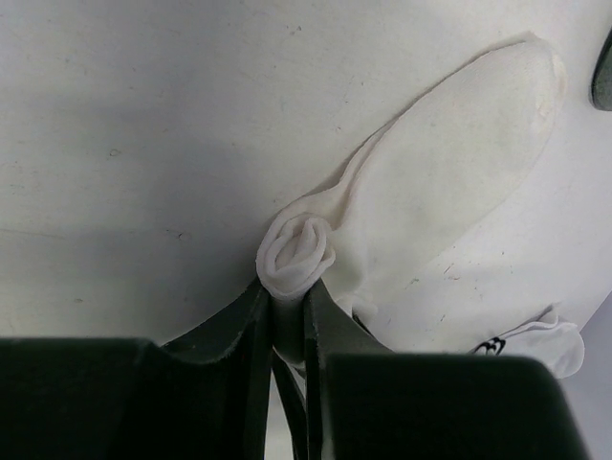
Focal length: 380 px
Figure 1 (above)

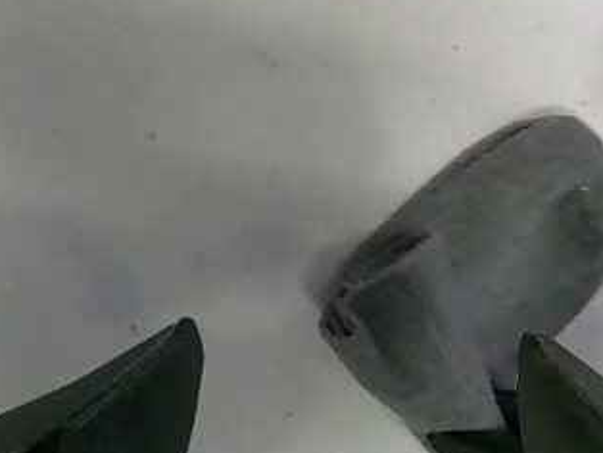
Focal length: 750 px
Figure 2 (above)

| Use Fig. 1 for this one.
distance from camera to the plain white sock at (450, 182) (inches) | 7.0 |
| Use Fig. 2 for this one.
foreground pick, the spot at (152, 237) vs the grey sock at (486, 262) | spot at (152, 237) |
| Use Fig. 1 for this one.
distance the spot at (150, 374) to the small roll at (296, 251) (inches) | 4.3 |
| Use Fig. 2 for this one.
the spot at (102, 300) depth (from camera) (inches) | 7.7 |
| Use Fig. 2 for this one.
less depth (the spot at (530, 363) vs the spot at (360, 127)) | spot at (530, 363) |
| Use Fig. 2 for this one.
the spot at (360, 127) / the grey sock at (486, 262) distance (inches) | 2.7 |
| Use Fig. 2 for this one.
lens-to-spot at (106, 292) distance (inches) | 7.6 |
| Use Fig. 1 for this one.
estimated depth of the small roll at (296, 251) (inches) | 5.6 |
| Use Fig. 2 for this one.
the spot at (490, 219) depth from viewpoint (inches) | 9.6 |
